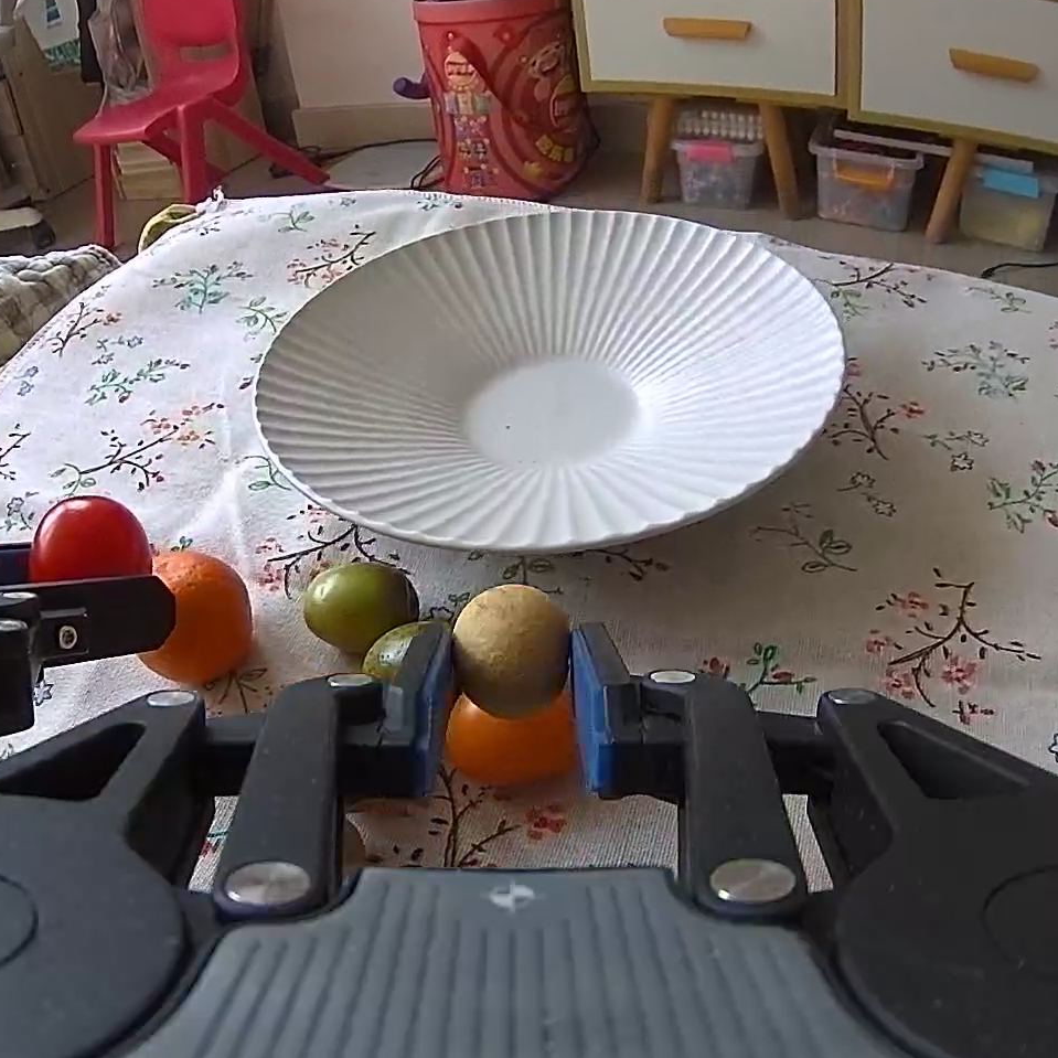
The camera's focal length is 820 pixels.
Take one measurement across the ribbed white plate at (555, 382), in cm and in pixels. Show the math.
True size ≈ 19.8 cm
Edges: (260, 428), (840, 335)
Size in pixels = √((840 - 260)² + (428 - 335)²) = 587 px
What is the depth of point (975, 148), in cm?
94.5
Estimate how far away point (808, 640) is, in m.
0.220
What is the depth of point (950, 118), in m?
0.912
